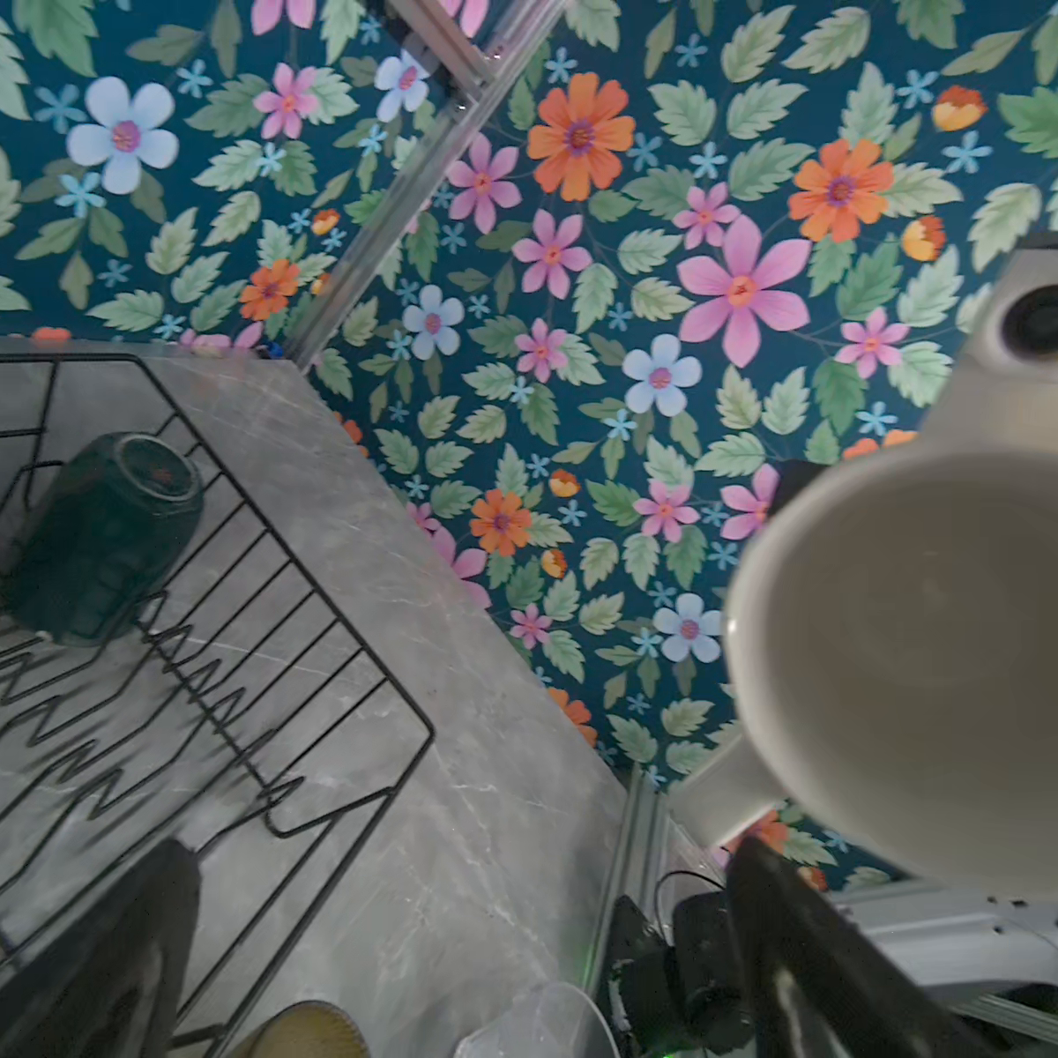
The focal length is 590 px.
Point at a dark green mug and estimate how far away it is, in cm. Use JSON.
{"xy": [101, 540], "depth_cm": 32.3}
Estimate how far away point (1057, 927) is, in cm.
37.5
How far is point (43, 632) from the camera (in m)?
0.36
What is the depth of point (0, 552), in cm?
38.6
